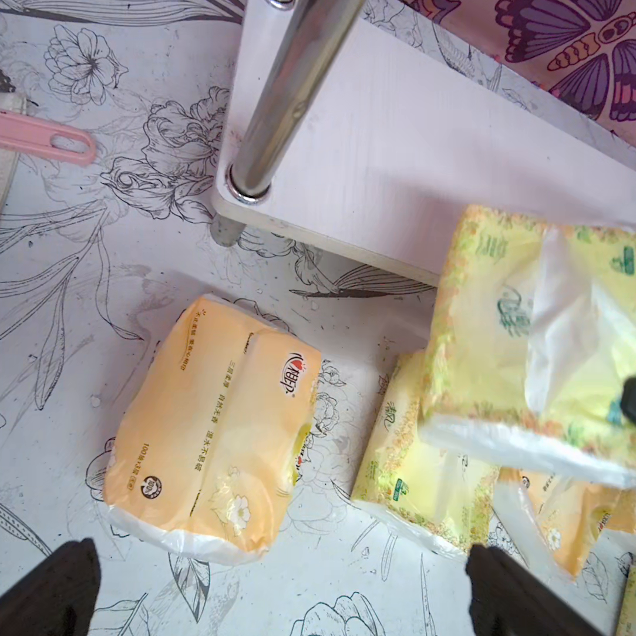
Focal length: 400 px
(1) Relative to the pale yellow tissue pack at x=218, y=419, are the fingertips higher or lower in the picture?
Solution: lower
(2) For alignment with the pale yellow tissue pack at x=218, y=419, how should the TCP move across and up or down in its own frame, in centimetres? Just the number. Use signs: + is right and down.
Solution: (-4, 5)
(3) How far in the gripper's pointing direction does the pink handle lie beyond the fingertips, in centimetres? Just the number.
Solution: 23
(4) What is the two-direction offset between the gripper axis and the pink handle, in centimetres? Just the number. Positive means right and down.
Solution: (-18, -9)
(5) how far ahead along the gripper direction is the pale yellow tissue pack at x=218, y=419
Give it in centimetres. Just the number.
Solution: 12
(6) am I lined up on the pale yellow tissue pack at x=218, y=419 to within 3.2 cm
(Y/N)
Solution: N
